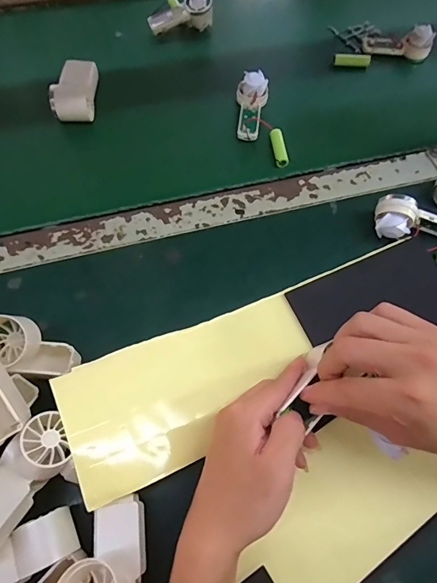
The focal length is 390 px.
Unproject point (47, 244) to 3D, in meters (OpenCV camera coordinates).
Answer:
(-0.177, -0.049, 0.404)

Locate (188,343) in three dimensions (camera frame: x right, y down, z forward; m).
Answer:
(-0.027, 0.047, 0.349)

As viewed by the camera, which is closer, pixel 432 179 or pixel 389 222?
pixel 389 222

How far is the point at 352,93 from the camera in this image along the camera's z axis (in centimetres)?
57.1

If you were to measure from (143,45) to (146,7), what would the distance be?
0.227 feet

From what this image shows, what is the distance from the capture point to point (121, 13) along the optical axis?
0.59 m

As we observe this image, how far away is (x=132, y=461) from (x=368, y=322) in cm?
20.2

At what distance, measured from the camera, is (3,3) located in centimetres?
58.0

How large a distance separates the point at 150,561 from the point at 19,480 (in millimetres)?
114

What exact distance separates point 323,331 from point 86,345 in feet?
0.73

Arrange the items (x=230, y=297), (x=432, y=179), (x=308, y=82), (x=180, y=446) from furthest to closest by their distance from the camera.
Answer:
(x=308, y=82) > (x=432, y=179) > (x=230, y=297) > (x=180, y=446)

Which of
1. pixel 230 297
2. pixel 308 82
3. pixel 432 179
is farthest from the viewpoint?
pixel 308 82

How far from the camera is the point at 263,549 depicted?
0.971ft

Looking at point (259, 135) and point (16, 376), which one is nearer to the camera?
point (16, 376)

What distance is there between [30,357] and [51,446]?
0.287 feet

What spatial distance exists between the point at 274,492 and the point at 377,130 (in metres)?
0.53

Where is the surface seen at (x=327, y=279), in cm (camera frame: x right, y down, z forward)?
(10.8, -1.2, 38.8)

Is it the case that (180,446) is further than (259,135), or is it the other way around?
(259,135)

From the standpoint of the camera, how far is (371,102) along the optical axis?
0.57 m

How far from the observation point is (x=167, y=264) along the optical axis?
15.83 inches

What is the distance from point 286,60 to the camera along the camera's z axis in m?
0.56

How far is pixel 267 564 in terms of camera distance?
0.961 ft

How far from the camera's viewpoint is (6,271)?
38.9 cm
